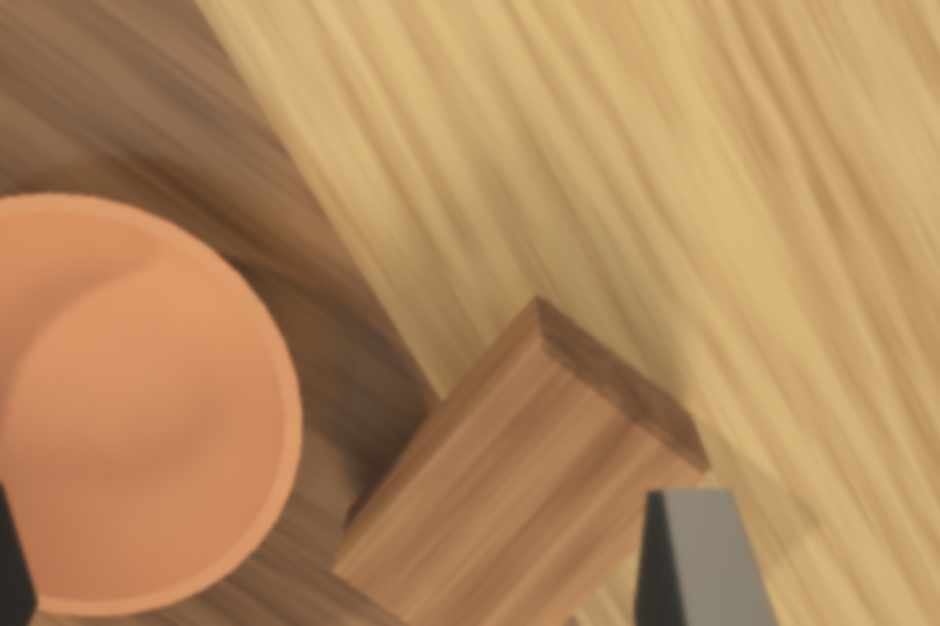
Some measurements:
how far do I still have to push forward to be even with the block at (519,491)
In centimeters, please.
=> 5.7 centimeters
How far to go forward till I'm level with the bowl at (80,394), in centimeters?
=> 7.8 centimeters
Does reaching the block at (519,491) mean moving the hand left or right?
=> right
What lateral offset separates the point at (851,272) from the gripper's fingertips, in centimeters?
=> right by 8.3 centimeters
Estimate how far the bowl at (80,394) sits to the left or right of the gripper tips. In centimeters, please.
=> left by 6.1 centimeters
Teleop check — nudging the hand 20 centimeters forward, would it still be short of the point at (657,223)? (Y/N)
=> N
